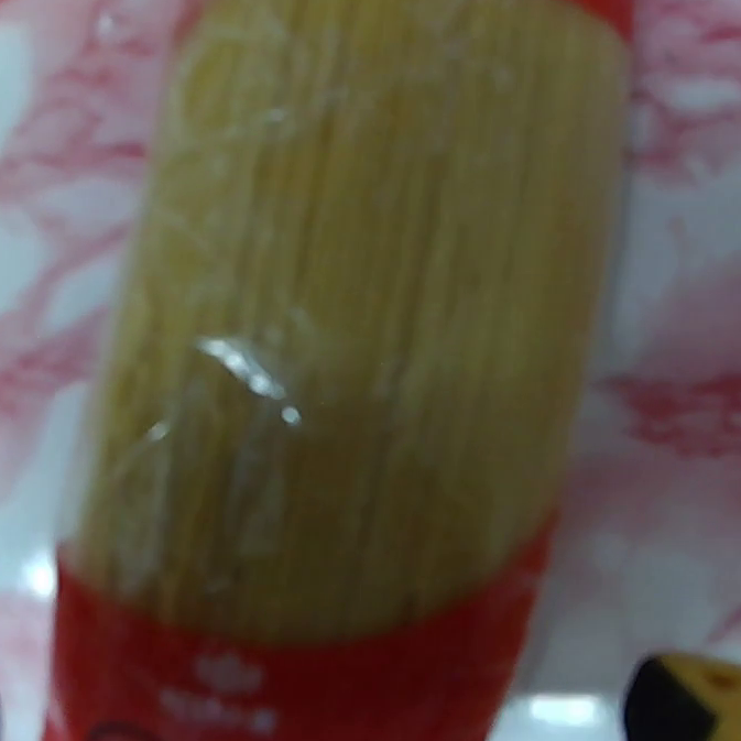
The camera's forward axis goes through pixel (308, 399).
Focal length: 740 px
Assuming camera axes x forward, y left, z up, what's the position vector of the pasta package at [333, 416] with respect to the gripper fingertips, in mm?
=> (15, -1, 41)
